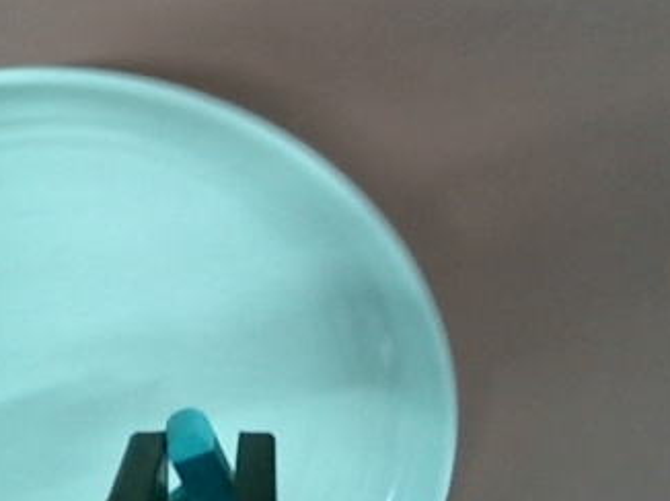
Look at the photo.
**Question:** Who's closer to the camera, the teal letter @ (194, 469) or the spot at pixel (288, 93)? Format: JSON
**Answer:** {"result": "teal letter @ (194, 469)"}

**Question:** Which is closer to the camera if you compare the spot at pixel (656, 272) and the spot at pixel (342, 93)? Format: JSON
**Answer:** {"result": "spot at pixel (342, 93)"}

**Question:** Camera-to-green plate @ (7, 274) range (millimetres)? Roughly is fine. Format: JSON
**Answer:** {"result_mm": 196}

**Question:** What distance is there between the spot at pixel (89, 384) and the green plate @ (7, 274) (millimetres)? Roughly is fine. Format: JSON
**Answer:** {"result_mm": 38}

**Question:** How far is the spot at pixel (89, 384) from where the picture was taken (millimetres)? Roughly is fine. Format: JSON
**Answer:** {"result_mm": 211}

**Question:** So how far away from us is the spot at pixel (375, 317) in this picture (millimetres)? Roughly is fine. Format: JSON
**Answer:** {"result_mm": 211}

